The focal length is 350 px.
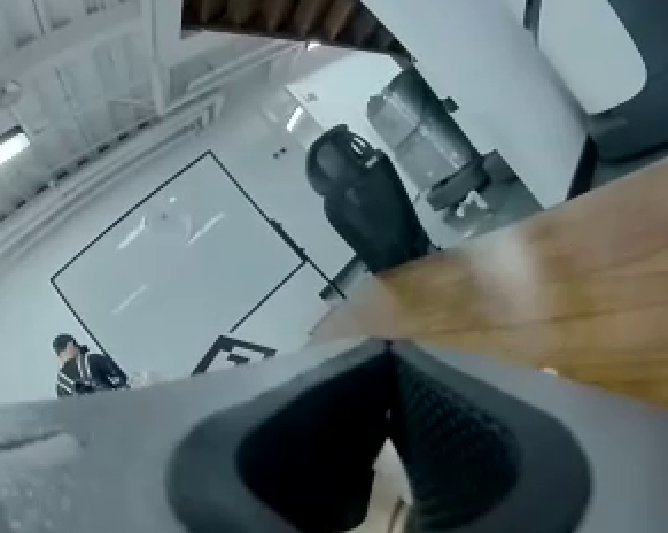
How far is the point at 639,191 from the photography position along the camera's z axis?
29.2 cm

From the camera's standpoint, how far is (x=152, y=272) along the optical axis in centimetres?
188.8

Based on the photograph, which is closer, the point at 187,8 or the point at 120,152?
the point at 187,8

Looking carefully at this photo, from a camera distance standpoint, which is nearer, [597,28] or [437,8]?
[597,28]

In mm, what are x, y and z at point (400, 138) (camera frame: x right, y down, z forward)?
(490, -943, 2430)

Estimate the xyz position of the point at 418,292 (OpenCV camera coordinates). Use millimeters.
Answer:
(150, 51, 622)

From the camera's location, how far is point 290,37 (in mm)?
2426

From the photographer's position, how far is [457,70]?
0.98 metres

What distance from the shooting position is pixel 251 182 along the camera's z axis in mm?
3449

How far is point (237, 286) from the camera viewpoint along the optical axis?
6.579 ft

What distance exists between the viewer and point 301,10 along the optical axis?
223.6 centimetres

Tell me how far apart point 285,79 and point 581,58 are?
343.9cm

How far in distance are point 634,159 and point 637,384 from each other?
1.22 metres

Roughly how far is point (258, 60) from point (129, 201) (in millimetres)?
1807

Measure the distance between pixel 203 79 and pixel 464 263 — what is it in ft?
9.95

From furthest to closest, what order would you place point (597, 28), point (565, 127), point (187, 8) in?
point (187, 8) → point (565, 127) → point (597, 28)

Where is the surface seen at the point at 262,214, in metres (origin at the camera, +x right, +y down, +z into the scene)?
(-0.424, -0.293, 2.047)

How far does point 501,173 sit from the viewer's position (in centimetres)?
182.8

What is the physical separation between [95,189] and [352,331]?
311.9 centimetres

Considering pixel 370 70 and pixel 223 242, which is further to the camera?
pixel 370 70

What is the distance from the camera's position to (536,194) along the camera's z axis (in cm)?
110.2

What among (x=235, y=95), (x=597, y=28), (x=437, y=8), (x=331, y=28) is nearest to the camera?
(x=597, y=28)

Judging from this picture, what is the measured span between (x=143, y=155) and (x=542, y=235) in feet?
11.29
